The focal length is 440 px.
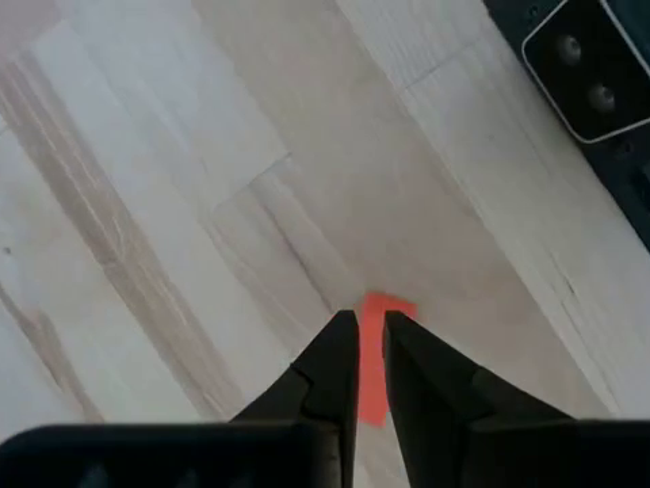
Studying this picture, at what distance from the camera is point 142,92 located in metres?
0.174

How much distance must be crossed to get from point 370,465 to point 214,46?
175 millimetres

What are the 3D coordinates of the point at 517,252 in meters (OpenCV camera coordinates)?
(0.071, 0.003, 0.162)

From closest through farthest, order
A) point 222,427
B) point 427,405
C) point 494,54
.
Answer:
point 222,427 → point 427,405 → point 494,54

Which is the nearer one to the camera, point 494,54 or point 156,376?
point 494,54

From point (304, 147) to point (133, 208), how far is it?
7.4 centimetres

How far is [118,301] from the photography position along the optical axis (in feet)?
0.591

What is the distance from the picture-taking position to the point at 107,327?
7.14 inches

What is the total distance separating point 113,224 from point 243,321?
67mm

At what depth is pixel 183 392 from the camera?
0.179 meters

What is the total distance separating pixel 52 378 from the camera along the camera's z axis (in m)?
0.186

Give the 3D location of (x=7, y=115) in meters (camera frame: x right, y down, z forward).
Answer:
(-0.132, -0.053, 0.181)

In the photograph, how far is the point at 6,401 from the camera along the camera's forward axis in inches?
7.45

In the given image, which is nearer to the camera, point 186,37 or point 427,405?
point 427,405

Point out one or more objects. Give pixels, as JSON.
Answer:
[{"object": "small red eraser", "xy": [374, 355]}]

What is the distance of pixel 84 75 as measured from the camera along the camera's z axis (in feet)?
0.579

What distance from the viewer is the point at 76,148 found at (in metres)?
0.178

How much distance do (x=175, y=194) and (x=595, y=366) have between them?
173 mm
